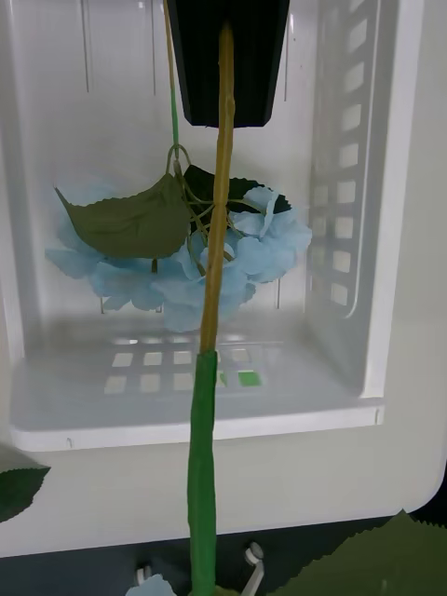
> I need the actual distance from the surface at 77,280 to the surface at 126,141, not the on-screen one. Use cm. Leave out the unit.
12.2
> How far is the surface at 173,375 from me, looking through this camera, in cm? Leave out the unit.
28.3
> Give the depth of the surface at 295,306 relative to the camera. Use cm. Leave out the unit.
34.2
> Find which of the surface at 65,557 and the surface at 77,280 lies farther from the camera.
surface at 65,557
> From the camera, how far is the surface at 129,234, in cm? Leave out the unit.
21.4
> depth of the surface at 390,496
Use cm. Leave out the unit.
42.1
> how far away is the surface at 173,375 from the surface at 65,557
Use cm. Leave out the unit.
135.7
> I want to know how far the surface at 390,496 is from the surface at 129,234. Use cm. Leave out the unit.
42.0
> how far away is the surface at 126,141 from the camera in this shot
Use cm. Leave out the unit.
29.2
